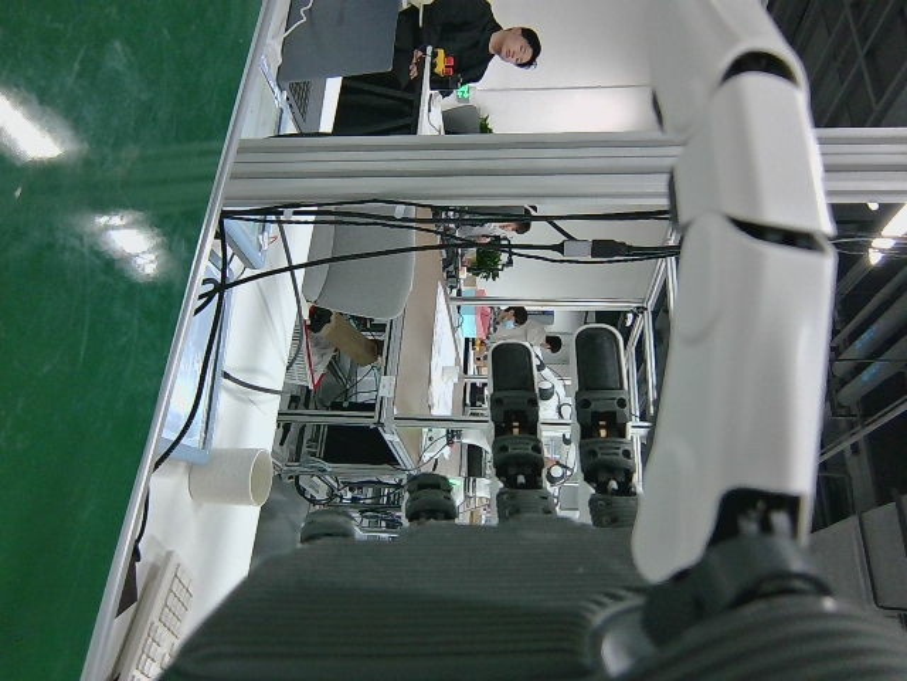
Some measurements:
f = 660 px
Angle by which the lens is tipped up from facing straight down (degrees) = 85
